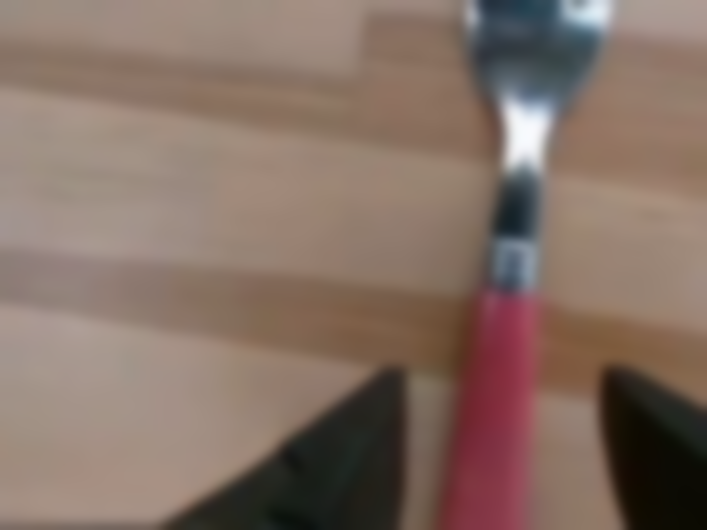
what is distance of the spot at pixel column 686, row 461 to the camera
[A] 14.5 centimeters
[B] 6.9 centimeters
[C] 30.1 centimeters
[B] 6.9 centimeters
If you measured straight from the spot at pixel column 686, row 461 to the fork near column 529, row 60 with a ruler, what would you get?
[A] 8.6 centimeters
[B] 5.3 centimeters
[A] 8.6 centimeters
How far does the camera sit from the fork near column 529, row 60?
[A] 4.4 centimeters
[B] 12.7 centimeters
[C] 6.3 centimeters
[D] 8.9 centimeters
[B] 12.7 centimeters
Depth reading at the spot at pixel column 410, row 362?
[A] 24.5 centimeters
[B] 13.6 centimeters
[B] 13.6 centimeters
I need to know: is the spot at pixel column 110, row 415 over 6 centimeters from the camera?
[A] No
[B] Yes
[B] Yes
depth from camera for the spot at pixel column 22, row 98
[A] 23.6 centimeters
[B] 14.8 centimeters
[B] 14.8 centimeters
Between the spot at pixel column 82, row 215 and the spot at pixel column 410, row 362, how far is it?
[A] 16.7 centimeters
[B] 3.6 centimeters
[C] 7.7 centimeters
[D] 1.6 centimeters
[C] 7.7 centimeters
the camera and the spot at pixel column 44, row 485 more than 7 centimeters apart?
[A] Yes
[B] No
[A] Yes
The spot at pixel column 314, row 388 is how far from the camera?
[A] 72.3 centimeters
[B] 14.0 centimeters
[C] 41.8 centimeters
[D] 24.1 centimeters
[B] 14.0 centimeters
